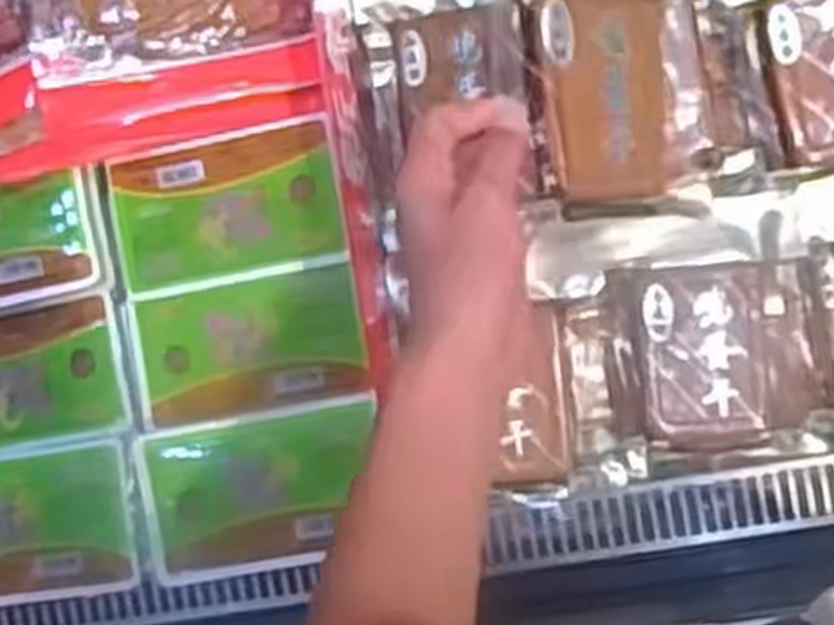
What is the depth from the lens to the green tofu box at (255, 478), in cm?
77.4
